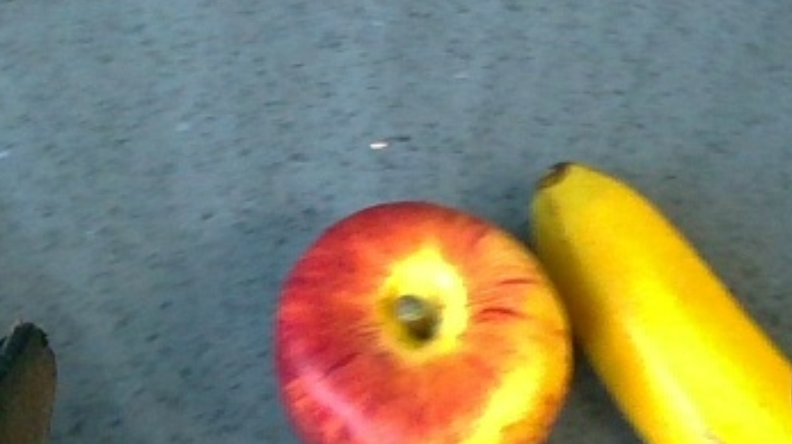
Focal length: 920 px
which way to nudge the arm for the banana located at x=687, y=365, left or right It's right for the banana located at x=687, y=365.
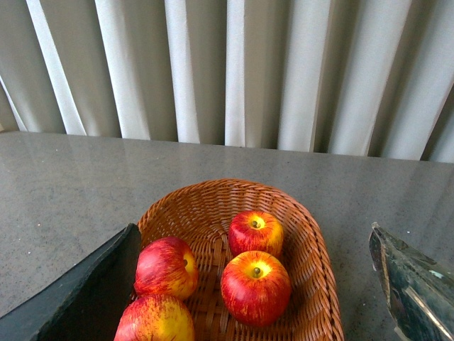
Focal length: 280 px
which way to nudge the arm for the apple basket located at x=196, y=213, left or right It's left for the apple basket located at x=196, y=213.
